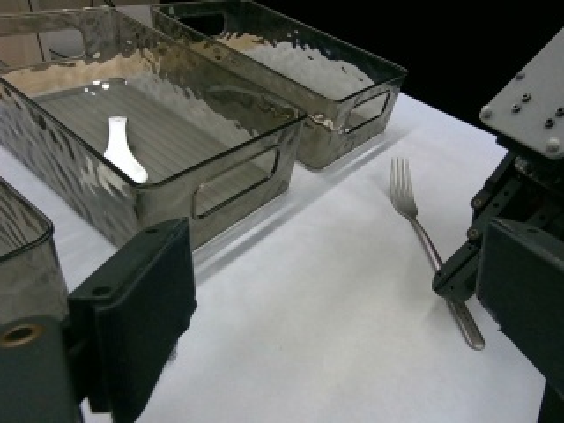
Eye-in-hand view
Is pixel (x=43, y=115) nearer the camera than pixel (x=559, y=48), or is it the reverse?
pixel (x=559, y=48)

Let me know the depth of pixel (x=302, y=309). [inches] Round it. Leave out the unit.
10

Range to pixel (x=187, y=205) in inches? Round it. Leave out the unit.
9

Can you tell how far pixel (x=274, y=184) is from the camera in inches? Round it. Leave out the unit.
13

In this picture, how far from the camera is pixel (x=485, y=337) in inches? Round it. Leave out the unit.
10

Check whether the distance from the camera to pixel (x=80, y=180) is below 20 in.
yes

